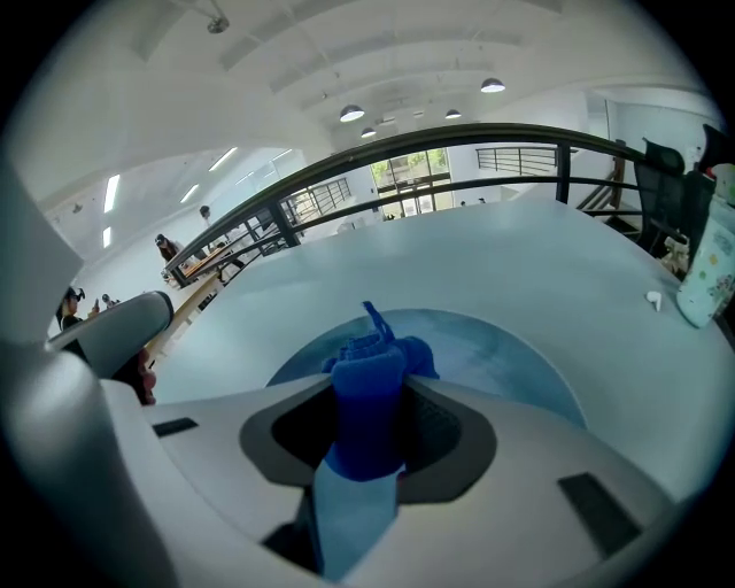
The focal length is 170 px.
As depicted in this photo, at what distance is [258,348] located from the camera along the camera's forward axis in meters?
0.237

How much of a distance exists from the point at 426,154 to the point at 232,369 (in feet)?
24.652

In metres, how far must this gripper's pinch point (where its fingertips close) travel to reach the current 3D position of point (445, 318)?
0.096

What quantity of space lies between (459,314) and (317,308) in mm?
214

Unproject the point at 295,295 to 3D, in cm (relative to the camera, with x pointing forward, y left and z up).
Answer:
(33.4, 14.7, -2.1)

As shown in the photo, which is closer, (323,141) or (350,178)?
(323,141)

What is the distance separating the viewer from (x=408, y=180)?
5809 millimetres

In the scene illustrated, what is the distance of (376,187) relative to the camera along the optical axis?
629.8cm

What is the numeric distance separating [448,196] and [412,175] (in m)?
1.562

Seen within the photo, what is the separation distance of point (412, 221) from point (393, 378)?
18.88 inches

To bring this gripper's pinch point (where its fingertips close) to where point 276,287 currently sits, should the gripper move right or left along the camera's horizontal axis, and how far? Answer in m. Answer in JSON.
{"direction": "left", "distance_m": 0.217}

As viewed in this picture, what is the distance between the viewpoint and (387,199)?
2.341ft

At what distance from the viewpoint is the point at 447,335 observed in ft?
0.506

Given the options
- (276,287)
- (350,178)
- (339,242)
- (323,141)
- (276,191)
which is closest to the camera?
(276,287)

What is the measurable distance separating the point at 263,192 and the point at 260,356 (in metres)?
0.802

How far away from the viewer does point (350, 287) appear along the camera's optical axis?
0.300m

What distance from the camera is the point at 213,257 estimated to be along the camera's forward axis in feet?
5.364

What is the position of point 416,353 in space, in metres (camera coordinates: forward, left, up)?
(0.104, -0.031, -0.043)

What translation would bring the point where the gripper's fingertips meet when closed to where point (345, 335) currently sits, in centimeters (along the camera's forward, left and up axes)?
(7.5, 1.8, -0.2)

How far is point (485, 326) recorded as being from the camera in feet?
0.431

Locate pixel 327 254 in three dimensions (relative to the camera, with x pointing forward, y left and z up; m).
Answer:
(0.459, 0.110, 0.085)

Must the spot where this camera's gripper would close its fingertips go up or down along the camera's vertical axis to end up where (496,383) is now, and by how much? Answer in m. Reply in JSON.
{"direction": "down", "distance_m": 0.027}

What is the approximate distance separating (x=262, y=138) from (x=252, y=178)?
2403 millimetres

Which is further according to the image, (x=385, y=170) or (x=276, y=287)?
(x=385, y=170)

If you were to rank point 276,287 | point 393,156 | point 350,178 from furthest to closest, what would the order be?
1. point 350,178
2. point 393,156
3. point 276,287

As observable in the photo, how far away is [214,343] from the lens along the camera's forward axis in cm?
28.1
